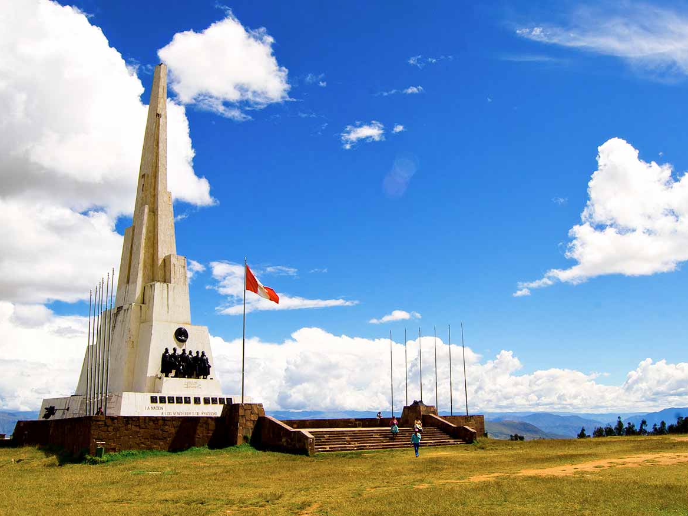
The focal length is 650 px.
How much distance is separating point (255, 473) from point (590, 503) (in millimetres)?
9967

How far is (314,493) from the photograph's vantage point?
15037 millimetres

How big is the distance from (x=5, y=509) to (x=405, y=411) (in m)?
22.6

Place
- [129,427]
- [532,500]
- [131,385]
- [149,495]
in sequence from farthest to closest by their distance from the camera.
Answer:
[131,385] > [129,427] > [149,495] > [532,500]

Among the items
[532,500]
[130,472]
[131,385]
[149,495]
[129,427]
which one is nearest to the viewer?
[532,500]

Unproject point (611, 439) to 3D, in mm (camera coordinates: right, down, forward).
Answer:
(12286, 8361, 29831)

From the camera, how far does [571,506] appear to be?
12.3m

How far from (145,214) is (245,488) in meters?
22.1

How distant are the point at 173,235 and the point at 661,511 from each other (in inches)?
1133

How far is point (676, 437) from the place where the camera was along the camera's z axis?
2892 cm

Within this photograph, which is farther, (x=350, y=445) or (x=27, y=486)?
(x=350, y=445)

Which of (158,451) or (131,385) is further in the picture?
(131,385)

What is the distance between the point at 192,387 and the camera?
29808 millimetres

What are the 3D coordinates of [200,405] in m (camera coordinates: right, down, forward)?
(-6.36, 6.54, 28.69)

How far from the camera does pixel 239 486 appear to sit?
16.6 metres

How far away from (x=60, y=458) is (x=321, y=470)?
34.2 feet

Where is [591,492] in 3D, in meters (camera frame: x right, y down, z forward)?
(5.18, 4.91, 13.58)

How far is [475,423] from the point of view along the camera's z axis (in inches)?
1386

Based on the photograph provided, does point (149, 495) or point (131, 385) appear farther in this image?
point (131, 385)

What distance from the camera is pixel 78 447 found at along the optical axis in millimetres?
23457

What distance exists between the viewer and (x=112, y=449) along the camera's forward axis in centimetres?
2323

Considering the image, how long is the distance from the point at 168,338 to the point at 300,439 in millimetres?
10736

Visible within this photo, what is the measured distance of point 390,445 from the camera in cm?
2724
